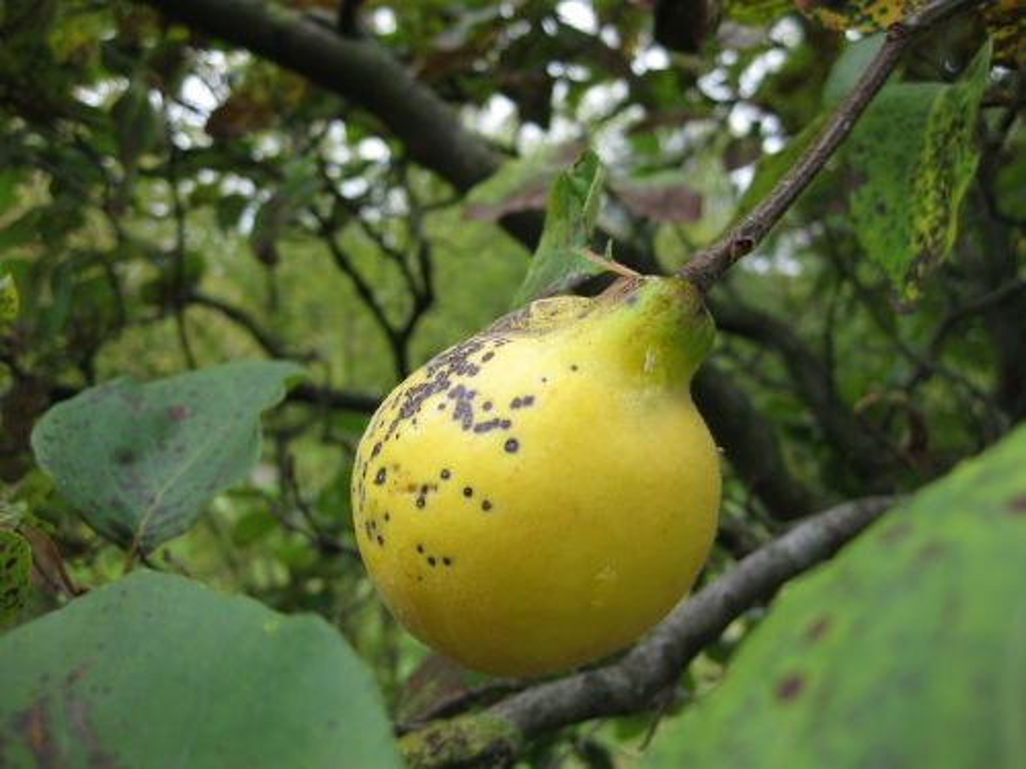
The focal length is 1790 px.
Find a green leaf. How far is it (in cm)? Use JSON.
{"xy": [156, 446], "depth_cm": 45.6}
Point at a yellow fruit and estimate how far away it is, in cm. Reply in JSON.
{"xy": [546, 480], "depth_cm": 33.0}
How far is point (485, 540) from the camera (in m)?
0.332
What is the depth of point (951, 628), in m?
0.230
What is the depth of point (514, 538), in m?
0.330
